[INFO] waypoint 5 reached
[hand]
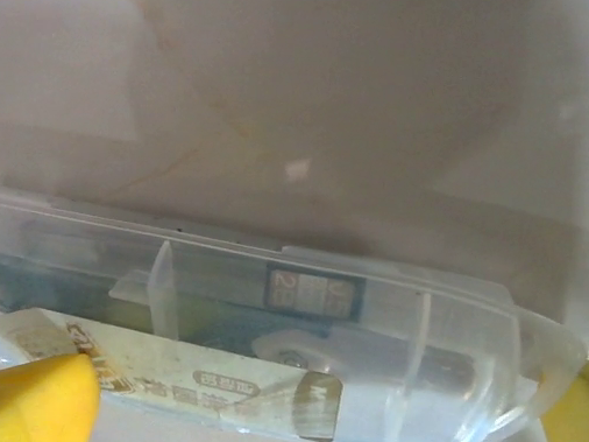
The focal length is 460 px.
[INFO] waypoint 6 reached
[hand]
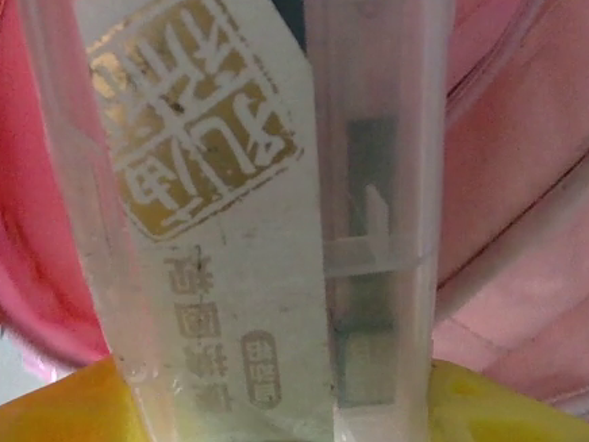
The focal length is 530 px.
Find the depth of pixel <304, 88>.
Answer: 6.5 cm
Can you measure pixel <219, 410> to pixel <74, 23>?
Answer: 5.5 cm
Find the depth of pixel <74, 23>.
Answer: 6.1 cm
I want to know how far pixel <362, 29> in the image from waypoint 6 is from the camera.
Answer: 6.4 cm
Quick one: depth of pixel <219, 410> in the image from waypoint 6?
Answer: 7.7 cm
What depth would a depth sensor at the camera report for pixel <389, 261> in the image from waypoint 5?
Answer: 8.5 cm
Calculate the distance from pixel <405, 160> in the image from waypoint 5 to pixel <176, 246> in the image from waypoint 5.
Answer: 4.4 cm
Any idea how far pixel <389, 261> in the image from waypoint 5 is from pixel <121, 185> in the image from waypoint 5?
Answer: 5.4 cm
